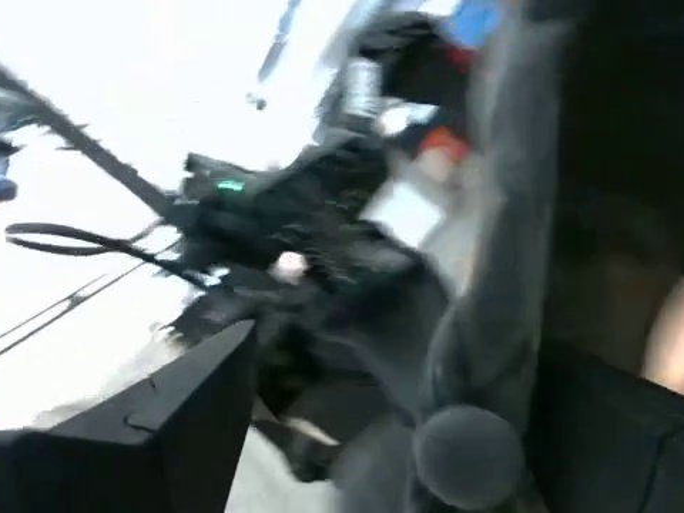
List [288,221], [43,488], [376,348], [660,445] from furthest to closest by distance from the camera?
[288,221] → [376,348] → [660,445] → [43,488]

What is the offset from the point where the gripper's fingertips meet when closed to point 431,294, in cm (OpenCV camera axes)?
(3.0, -0.4, 8.1)

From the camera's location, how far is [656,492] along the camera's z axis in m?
0.059

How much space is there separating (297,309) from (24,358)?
95.82 inches

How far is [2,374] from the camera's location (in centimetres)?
201.7

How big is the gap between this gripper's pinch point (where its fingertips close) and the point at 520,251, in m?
0.045

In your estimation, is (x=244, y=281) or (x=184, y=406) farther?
(x=244, y=281)

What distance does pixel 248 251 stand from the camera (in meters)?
0.248

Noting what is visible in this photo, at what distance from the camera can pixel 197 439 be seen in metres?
0.069

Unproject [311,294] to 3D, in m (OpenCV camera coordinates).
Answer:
(-0.015, 0.018, 0.215)

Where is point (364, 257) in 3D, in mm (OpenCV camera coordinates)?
(10, 0, 206)

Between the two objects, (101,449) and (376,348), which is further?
(376,348)

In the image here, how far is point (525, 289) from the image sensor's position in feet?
0.251

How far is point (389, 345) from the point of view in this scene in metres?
0.186

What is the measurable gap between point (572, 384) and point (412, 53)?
0.491 metres

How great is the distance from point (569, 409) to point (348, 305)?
12.7 cm

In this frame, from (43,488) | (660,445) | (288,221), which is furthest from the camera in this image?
(288,221)

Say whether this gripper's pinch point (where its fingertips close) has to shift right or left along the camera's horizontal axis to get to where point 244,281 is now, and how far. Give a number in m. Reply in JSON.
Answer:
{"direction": "left", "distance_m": 0.060}

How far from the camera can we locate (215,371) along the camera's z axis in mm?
77

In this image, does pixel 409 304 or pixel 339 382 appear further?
pixel 339 382

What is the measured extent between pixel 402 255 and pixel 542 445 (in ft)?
0.404

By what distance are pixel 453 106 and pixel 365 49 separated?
0.488 ft

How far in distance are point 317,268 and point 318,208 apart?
29mm

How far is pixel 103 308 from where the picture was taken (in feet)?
7.949

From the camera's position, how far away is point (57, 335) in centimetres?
222.7

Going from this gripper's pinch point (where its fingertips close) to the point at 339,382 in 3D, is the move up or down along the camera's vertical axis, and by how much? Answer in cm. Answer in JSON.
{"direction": "down", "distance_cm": 4.6}

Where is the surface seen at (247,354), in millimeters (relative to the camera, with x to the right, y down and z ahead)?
(-20, 20, 93)
